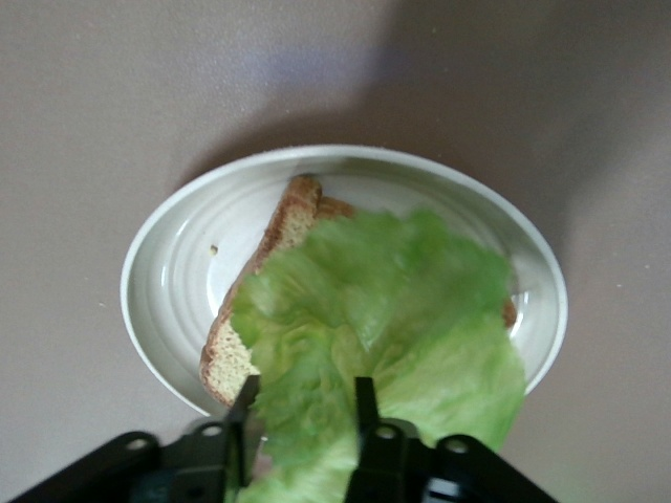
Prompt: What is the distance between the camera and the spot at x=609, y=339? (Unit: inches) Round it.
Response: 8 in

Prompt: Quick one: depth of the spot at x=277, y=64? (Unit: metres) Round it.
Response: 0.14 m

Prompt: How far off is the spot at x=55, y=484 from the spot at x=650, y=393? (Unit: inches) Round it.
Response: 12 in

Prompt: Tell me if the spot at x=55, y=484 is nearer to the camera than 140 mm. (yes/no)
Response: yes

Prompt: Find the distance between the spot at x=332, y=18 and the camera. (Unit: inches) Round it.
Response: 5 in

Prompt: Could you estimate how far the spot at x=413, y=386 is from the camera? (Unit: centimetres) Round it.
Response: 13 cm

